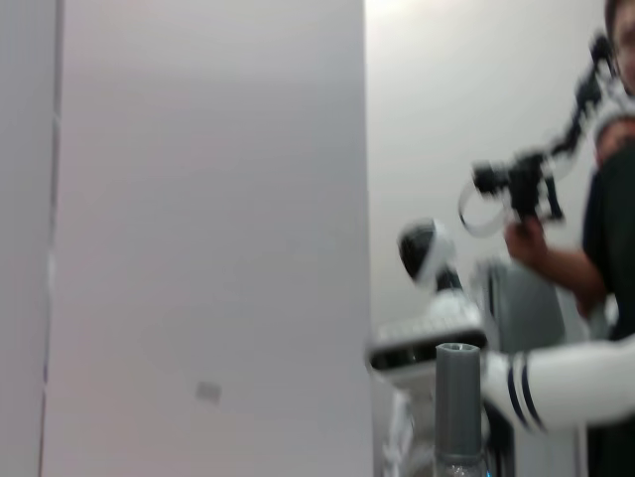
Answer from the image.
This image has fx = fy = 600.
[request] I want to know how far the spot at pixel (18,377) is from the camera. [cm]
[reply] Approximately 69.4 centimetres.
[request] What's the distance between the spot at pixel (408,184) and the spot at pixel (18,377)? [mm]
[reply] Around 2174 millimetres, point to point.
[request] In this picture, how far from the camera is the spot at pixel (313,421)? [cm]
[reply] It's roughly 74.8 centimetres from the lens.
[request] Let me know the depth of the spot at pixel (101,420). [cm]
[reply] Estimated at 73.9 centimetres.
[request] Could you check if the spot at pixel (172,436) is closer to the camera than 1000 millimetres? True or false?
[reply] true
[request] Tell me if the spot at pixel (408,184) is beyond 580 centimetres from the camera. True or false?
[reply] false
